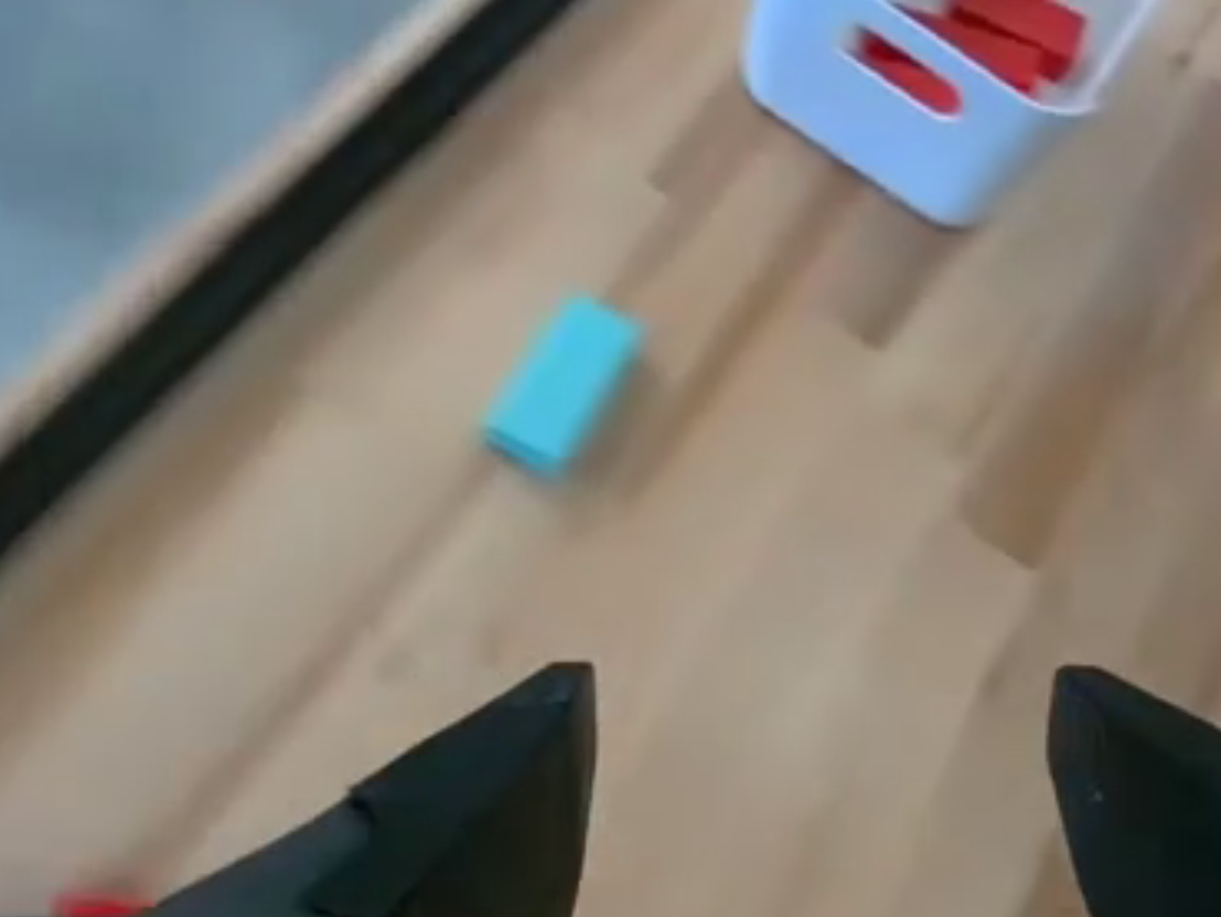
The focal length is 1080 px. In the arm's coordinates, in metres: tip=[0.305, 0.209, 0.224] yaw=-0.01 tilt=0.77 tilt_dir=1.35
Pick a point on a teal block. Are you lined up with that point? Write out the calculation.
Teal block: pixel (544, 418)
Going straight down, the gripper lands at: (627, 899)
Offset right in the image ~ -0.036 m
Offset up in the image ~ 0.150 m
Image right, in the arm's axes = (cos(yaw), sin(yaw)) = (cos(-0.01), sin(-0.01)) = (1.000, -0.010)
Image up, in the arm's axes = (-sin(yaw), cos(yaw)) = (0.010, 1.000)
Move = offset right * image right + offset up * image up = -0.036 * (1.000, -0.010) + 0.150 * (0.010, 1.000) = (-0.034, 0.150) m
Target = tip + move = (0.305, 0.209) + (-0.034, 0.150) = (0.271, 0.359) m
Distance to move = sqrt((-0.034)**2 + 0.150**2) = 0.154 m
Lined up (within 0.02 m)? 0.154 >= 0.02, so no
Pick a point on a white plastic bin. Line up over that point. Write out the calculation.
White plastic bin: pixel (941, 160)
Going straight down, the gripper lands at: (627, 899)
Offset right in the image ~ 0.104 m
Offset up in the image ~ 0.268 m
Image right, in the arm's axes = (cos(yaw), sin(yaw)) = (cos(-0.01), sin(-0.01)) = (1.000, -0.010)
Image up, in the arm's axes = (-sin(yaw), cos(yaw)) = (0.010, 1.000)
Move = offset right * image right + offset up * image up = 0.104 * (1.000, -0.010) + 0.268 * (0.010, 1.000) = (0.107, 0.267) m
Target = tip + move = (0.305, 0.209) + (0.107, 0.267) = (0.412, 0.476) m
Distance to move = sqrt(0.107**2 + 0.267**2) = 0.288 m
Lined up before the move (within 0.02 m)? 0.288 >= 0.02, so no
